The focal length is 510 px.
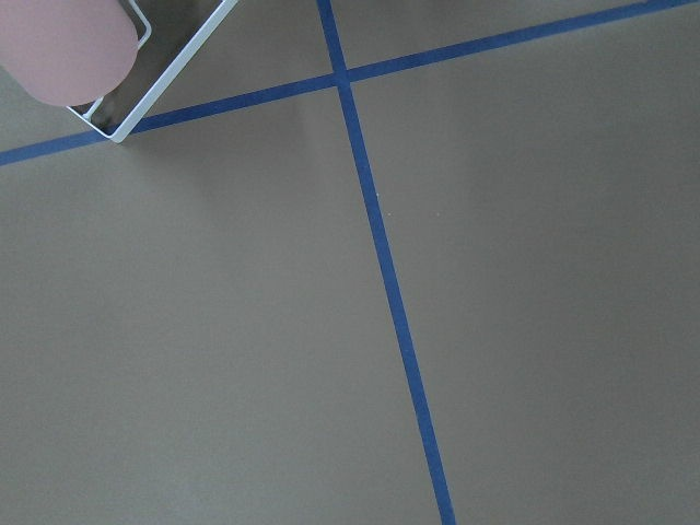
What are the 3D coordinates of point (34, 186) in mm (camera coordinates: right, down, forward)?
(-230, -58, 370)

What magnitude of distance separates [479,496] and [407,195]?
224 mm

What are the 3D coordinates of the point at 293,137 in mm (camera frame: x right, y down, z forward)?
(-42, -94, 373)

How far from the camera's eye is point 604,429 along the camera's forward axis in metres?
0.37

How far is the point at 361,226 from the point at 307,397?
130 millimetres

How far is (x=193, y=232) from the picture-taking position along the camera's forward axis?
37.0 centimetres

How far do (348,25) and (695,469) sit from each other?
1.356 ft

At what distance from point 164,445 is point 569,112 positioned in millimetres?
382

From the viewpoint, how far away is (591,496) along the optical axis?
0.37 meters

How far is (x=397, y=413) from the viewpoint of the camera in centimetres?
36.8

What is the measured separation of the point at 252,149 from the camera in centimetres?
37.2

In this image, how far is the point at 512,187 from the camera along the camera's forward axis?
374 mm

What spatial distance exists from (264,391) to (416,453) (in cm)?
11.9

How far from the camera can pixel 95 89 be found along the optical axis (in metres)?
0.30

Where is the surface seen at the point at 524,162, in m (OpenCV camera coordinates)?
(0.128, -0.076, 0.374)

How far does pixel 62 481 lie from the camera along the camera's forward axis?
364mm

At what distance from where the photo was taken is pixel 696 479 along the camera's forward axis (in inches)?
14.52

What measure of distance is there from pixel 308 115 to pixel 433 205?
0.11m
